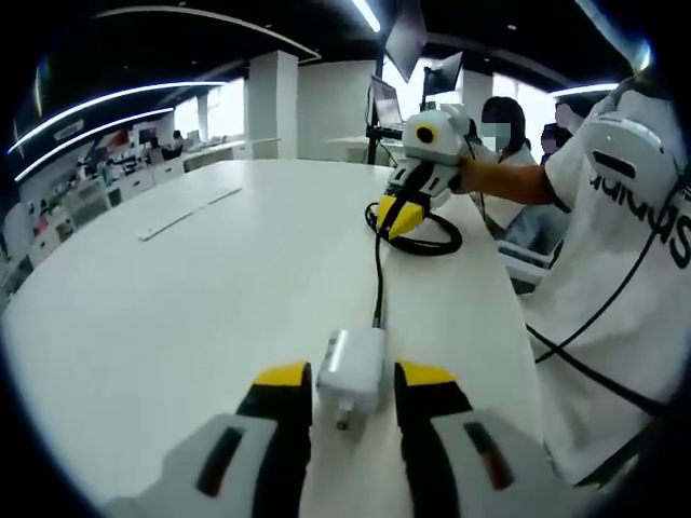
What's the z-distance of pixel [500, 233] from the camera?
The estimated depth of pixel [500, 233] from the camera is 0.772m.
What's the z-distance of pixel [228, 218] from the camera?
The estimated depth of pixel [228, 218] from the camera is 0.366m.
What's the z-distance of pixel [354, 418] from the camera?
The estimated depth of pixel [354, 418] from the camera is 0.119m.
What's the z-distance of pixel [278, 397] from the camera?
The estimated depth of pixel [278, 397] from the camera is 0.074m.
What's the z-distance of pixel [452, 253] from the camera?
The estimated depth of pixel [452, 253] from the camera is 0.295m.
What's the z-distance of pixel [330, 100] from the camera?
The estimated depth of pixel [330, 100] from the camera is 4.255m.
